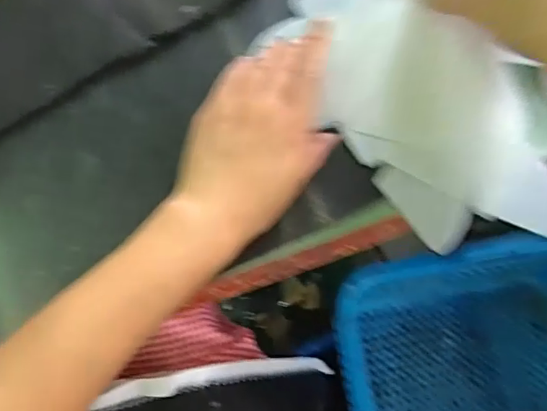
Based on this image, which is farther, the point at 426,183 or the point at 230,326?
the point at 230,326

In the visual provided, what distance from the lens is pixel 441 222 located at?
38.4 centimetres

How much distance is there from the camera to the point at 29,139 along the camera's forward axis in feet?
1.115

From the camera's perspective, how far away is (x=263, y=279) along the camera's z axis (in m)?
0.412

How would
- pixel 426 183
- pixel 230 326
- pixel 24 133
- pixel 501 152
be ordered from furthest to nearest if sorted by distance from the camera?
pixel 230 326, pixel 501 152, pixel 426 183, pixel 24 133

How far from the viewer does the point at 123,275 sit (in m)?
0.262

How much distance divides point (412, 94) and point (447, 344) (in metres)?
0.399

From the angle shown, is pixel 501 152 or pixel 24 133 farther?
pixel 501 152

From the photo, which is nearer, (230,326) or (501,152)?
(501,152)

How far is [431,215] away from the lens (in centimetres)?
38.2

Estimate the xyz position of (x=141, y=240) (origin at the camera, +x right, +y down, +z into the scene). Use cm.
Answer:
(-7.7, 2.0, 27.7)

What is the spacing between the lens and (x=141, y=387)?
1.206 feet

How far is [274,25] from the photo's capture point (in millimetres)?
404

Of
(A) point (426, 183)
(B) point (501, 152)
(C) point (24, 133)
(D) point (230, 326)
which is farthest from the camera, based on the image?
(D) point (230, 326)

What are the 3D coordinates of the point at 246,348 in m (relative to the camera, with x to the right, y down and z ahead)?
(-0.028, 0.135, 0.465)

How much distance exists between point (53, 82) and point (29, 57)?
0.022 meters

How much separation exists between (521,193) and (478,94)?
0.262 ft

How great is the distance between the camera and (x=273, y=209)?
32.9 cm

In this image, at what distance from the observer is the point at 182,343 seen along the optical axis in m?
0.435

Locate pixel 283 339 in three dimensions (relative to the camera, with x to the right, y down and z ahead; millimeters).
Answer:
(14, 297, 1109)

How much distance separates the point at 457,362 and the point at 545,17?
450mm

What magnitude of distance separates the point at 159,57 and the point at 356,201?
18.1cm

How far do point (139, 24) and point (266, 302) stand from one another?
0.841 metres
